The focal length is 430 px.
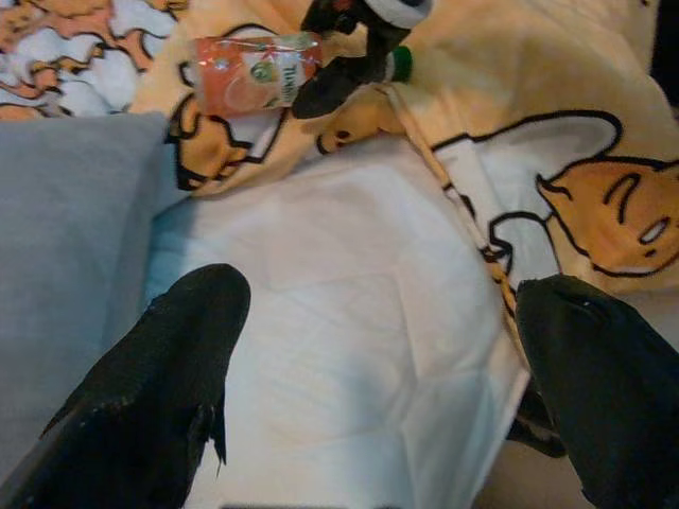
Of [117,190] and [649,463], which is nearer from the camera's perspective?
[649,463]

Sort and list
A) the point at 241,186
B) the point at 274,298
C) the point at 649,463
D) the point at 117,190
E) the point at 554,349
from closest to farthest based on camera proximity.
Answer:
the point at 649,463 < the point at 554,349 < the point at 117,190 < the point at 274,298 < the point at 241,186

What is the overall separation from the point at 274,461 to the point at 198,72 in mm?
272

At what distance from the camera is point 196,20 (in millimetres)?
361

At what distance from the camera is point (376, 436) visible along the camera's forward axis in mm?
293

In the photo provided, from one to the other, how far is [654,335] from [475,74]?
1.110ft

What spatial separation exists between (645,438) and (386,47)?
295 millimetres

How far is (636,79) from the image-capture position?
37.4cm

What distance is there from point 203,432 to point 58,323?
0.170 meters

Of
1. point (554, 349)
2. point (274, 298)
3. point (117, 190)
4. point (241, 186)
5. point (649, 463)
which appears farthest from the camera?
point (241, 186)

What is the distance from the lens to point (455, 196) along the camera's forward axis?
354mm

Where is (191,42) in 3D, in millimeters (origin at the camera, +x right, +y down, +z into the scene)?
(-111, -155, 321)

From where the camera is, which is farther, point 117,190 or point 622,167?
point 622,167

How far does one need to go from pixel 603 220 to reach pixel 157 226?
408 millimetres

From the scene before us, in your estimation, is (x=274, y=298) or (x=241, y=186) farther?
(x=241, y=186)

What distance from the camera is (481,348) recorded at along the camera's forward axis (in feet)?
1.149

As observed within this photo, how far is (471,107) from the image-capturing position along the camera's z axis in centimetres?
35.7

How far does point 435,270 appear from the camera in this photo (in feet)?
1.134

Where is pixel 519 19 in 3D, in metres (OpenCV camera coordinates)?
(0.147, -0.195, 0.364)

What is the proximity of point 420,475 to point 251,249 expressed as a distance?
0.677ft

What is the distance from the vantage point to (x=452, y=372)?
33.1cm

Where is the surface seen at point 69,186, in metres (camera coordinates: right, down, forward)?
(-0.157, -0.039, 0.251)

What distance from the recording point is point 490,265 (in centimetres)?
35.2
